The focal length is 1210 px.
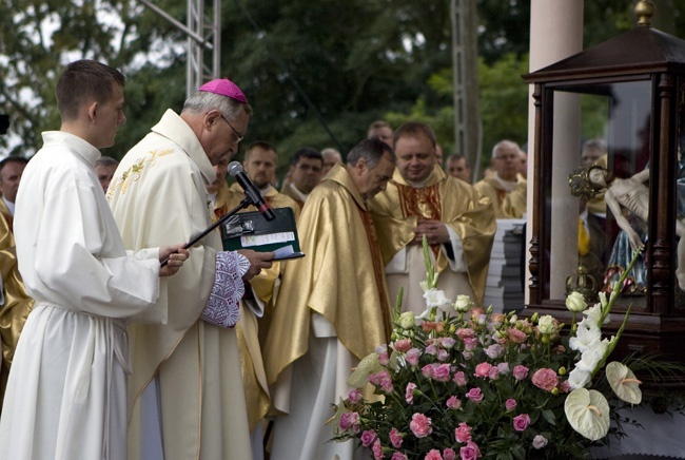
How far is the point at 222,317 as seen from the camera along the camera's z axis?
4734 millimetres

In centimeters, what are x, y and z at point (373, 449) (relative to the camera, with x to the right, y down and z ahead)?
(10, 73, 405)

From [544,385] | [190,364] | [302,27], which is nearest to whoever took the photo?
[544,385]

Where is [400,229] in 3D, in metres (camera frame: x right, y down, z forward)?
(0.33, 0.00, 6.76)

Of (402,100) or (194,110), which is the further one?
(402,100)

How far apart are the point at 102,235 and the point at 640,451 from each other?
2130 mm

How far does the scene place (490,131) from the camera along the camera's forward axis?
2317 centimetres

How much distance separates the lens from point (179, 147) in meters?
4.82

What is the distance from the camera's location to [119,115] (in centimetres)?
434

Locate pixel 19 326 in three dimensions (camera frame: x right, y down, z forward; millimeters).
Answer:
(-1791, 535, 6730)

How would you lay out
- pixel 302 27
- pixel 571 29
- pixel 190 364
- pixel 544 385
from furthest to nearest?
pixel 302 27, pixel 571 29, pixel 190 364, pixel 544 385

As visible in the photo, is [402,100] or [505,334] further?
[402,100]

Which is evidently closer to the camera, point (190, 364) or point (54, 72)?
point (190, 364)

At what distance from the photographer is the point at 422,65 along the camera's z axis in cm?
2397

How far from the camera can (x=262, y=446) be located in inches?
245

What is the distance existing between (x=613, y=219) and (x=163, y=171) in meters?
1.80

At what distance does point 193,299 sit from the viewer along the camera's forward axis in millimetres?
4637

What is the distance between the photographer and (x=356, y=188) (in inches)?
252

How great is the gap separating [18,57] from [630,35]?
20943 mm

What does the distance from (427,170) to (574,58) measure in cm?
215

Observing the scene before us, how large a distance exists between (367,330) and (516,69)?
17.4 meters

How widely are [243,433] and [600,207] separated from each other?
1.73 meters

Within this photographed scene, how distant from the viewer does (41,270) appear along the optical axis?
13.0 feet
